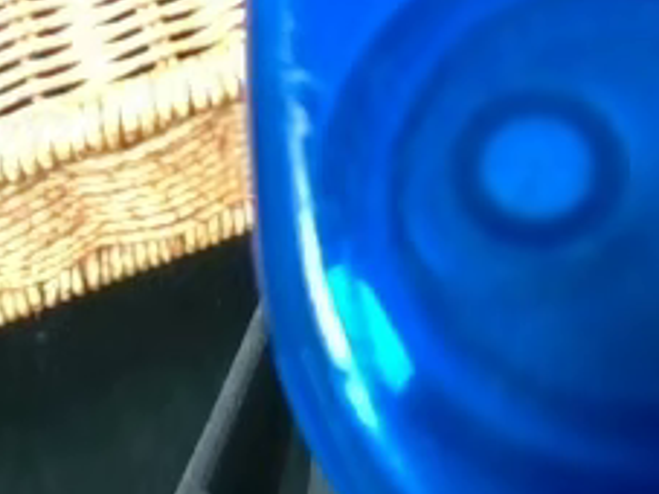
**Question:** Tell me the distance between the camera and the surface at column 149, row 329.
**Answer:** 8.3 in

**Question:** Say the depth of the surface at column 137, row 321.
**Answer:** 8.4 in

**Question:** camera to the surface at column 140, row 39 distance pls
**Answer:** 8.9 in

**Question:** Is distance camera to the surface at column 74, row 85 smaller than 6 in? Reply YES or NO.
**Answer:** NO

